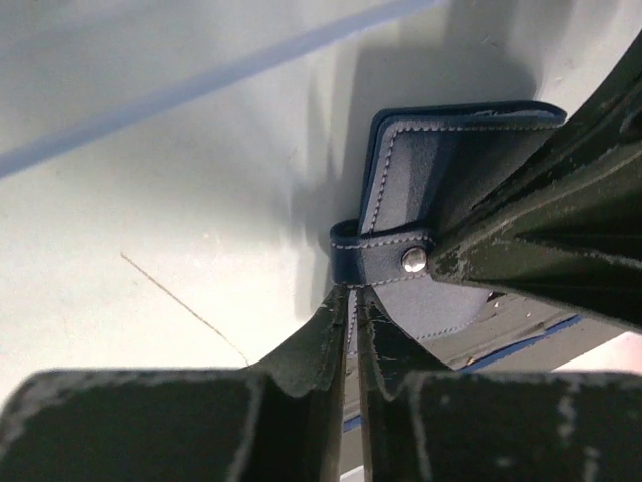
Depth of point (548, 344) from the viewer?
0.278 meters

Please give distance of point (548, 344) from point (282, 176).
0.237 meters

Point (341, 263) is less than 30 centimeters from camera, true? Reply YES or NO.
YES

